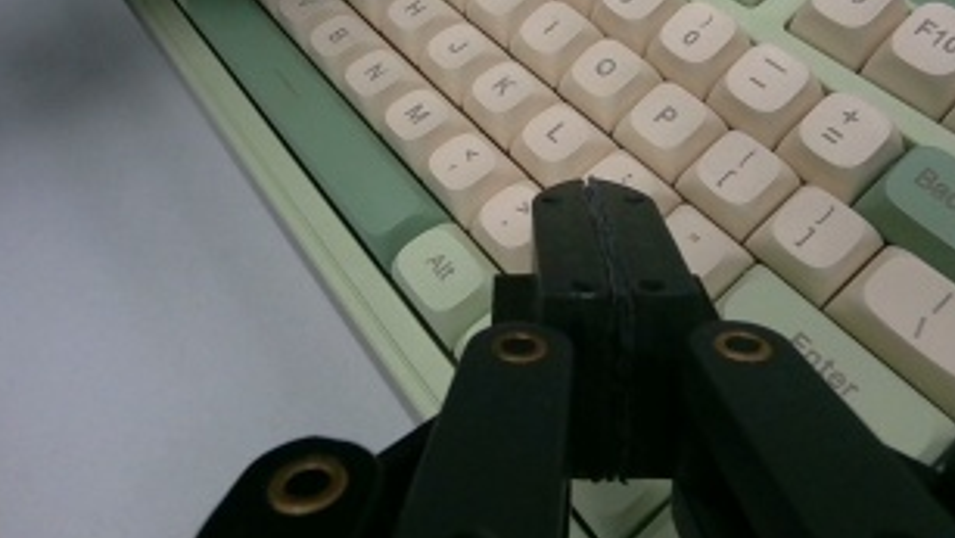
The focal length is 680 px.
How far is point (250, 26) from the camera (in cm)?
18.8
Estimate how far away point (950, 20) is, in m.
0.13
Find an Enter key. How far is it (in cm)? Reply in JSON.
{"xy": [832, 359], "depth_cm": 11.2}
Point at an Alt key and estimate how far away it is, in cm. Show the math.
Position in the image: (440, 272)
Opposite edges: (417, 307), (482, 254)
Span in the image = sqrt((482 - 417)^2 + (307 - 254)^2) = 84 px
Physical span ≈ 1.7 cm
Depth = focal length * physical span / span in the image = 680 * 1.7 / 84 = 13.8 cm
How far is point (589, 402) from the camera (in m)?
0.07
